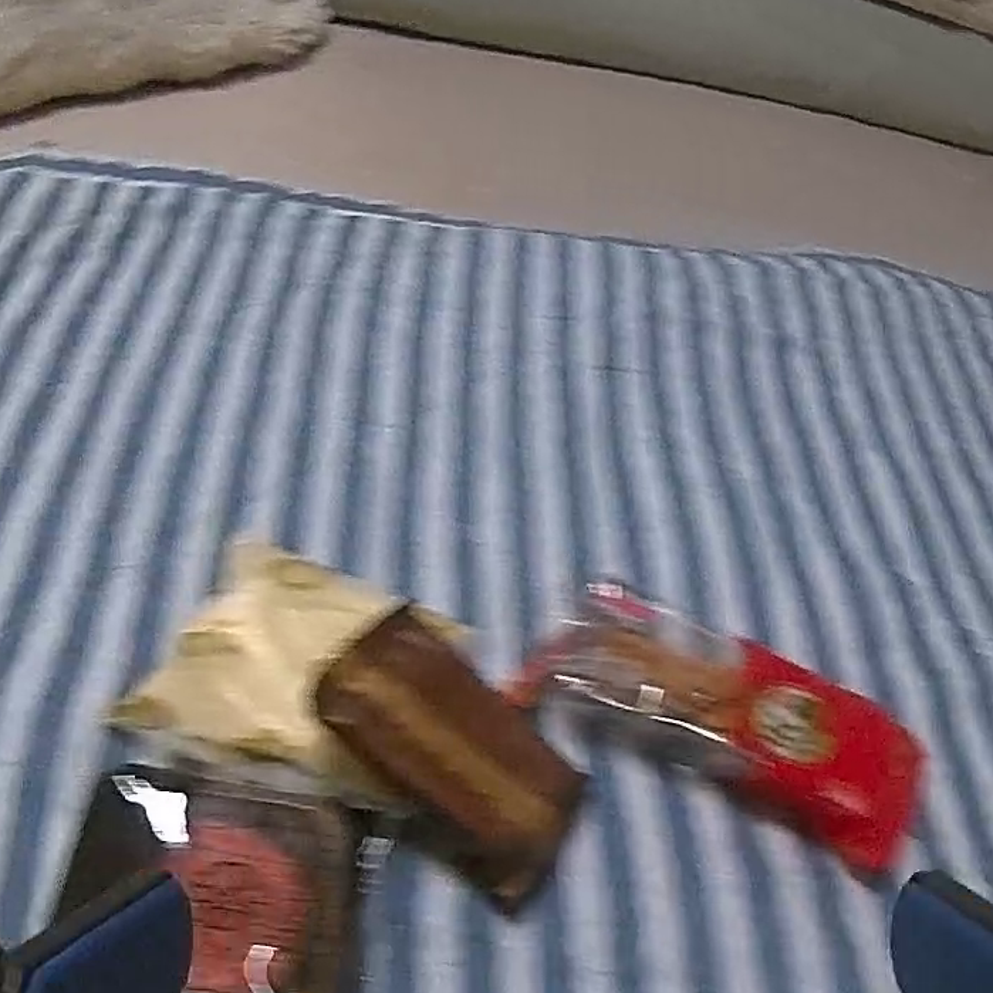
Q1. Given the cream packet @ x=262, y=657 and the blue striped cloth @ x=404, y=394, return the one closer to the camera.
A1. cream packet

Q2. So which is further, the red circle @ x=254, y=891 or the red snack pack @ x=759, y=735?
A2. red snack pack

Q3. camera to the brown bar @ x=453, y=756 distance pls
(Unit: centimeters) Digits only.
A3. 29.0

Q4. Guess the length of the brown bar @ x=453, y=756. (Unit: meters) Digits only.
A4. 0.083

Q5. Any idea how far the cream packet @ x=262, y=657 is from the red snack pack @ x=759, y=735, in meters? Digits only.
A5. 0.153

